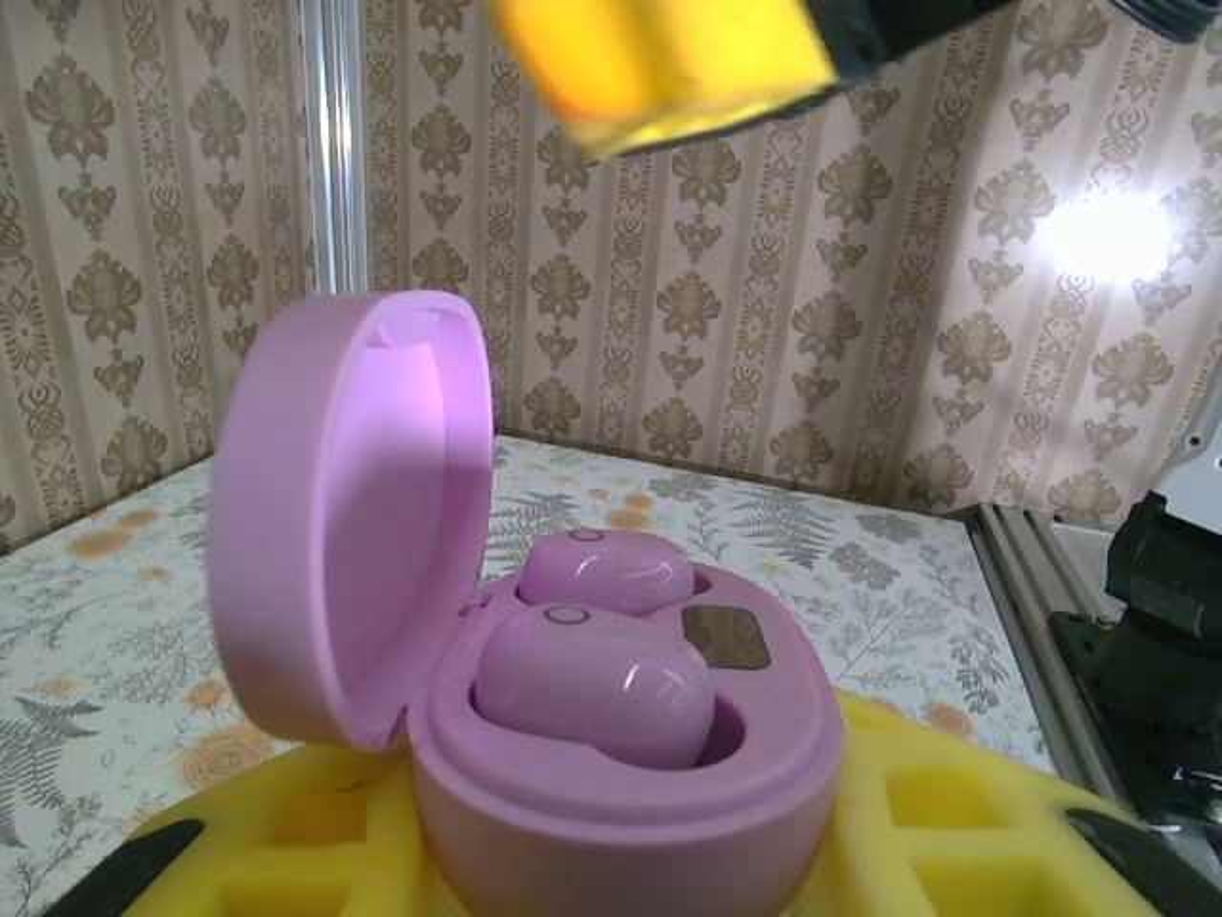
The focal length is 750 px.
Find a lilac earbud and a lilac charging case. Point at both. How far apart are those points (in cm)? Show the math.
Lilac earbud: pixel (569, 673), depth ≈ 6.1 cm
Lilac charging case: pixel (354, 453), depth ≈ 7.1 cm
Gap in the image plane ≈ 2.8 cm
Depth gap = 7.1 - 6.1 = 1.0 cm
Total distance = sqrt(gap in the image plane^2 + depth gap^2) = sqrt(2.8^2 + 1.0^2) = 3.0 cm
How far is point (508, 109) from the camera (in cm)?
75.0
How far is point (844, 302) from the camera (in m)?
0.73
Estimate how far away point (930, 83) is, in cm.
65.1
